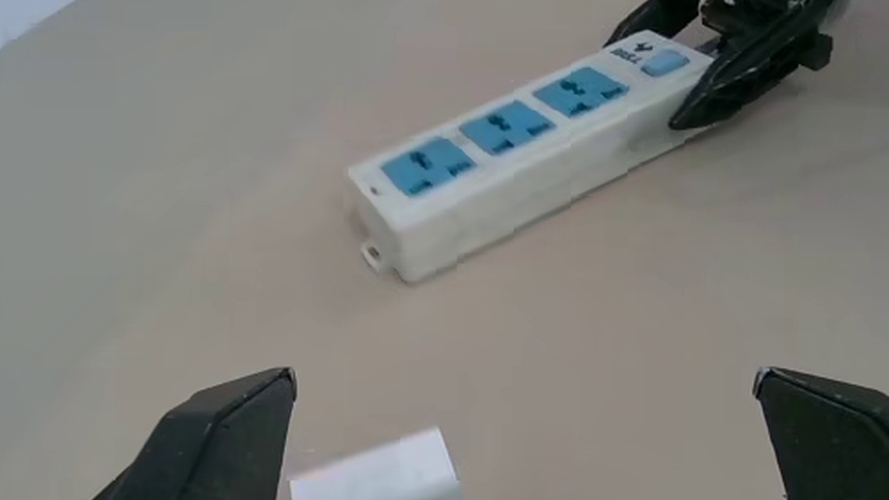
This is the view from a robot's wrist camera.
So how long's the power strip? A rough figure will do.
16 centimeters
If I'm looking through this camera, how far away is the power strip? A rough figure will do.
28 centimeters
